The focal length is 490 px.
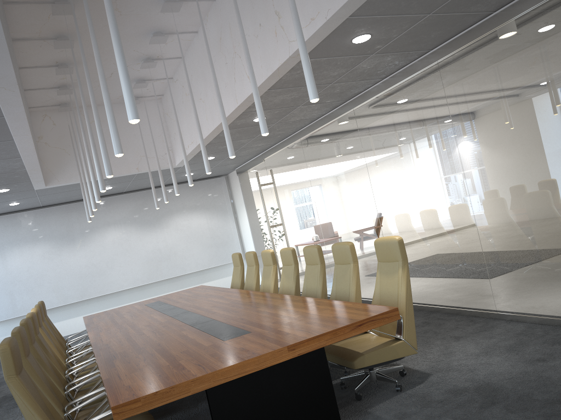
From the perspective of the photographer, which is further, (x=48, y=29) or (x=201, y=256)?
(x=201, y=256)

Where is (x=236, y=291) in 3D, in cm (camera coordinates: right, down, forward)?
(-69, 127, 761)

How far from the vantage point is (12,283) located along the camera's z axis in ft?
38.4

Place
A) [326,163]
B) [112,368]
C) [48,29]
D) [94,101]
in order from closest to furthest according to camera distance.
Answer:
[112,368], [94,101], [48,29], [326,163]

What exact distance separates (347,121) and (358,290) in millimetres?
3645

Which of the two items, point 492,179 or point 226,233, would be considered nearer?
point 492,179

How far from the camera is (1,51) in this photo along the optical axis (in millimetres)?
3584

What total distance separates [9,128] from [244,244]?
9.17 m

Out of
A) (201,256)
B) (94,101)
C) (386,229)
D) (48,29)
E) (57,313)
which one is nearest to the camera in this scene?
(94,101)

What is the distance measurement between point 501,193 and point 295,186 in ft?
17.2

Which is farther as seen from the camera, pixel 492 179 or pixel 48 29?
pixel 48 29

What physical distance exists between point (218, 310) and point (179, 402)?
3.76 feet

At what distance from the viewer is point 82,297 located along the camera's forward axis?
40.2ft

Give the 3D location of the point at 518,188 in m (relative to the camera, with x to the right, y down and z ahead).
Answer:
(2.68, -0.24, 5.47)

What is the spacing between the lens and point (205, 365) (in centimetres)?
358

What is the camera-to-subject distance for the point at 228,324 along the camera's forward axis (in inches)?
195

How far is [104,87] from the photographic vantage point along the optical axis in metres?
3.99

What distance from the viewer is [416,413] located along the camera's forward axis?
13.2 ft

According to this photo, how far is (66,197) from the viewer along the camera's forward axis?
1154 centimetres

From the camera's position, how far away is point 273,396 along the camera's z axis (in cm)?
371

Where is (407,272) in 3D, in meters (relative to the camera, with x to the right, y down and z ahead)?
(1.27, 0.62, 4.85)

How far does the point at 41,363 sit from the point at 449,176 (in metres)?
5.25

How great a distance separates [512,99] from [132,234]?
400 inches
